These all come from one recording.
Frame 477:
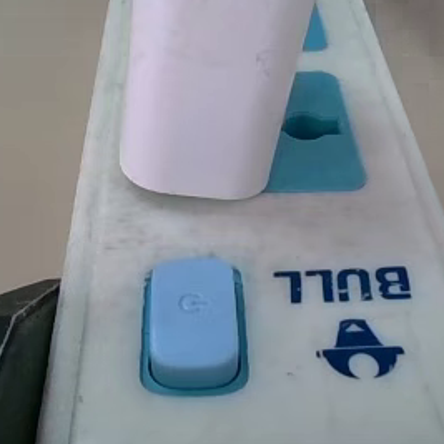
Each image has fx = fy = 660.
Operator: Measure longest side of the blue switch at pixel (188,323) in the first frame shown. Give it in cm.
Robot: about 1.8 cm
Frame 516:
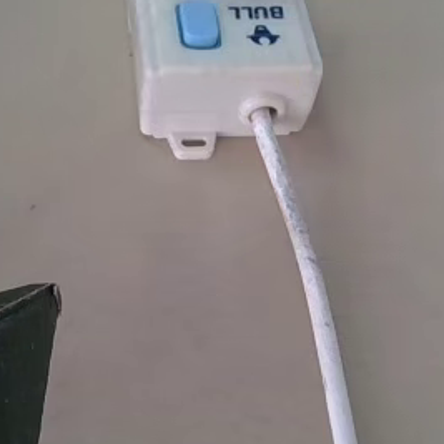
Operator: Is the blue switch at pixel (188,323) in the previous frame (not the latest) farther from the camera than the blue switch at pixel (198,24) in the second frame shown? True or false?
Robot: false
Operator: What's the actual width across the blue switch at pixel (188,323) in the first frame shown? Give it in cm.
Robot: about 1.2 cm
